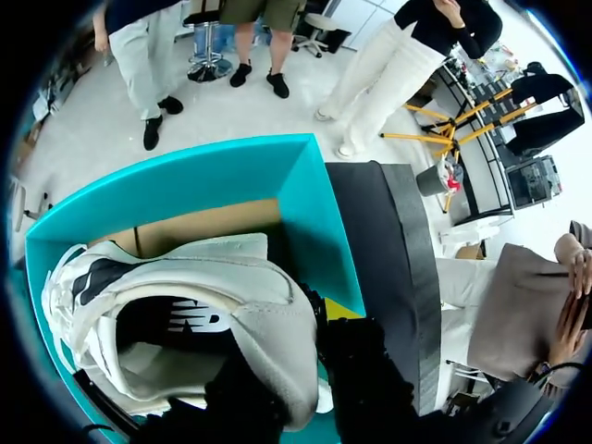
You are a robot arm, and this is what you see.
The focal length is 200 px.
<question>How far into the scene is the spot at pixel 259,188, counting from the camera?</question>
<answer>~0.208 m</answer>
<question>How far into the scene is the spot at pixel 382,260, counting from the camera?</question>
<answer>~0.315 m</answer>
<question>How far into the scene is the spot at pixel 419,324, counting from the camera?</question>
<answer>~0.329 m</answer>
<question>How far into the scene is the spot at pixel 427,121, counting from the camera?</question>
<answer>~1.663 m</answer>
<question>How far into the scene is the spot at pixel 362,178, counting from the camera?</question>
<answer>~0.327 m</answer>
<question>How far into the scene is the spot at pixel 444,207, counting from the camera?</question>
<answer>~1.598 m</answer>
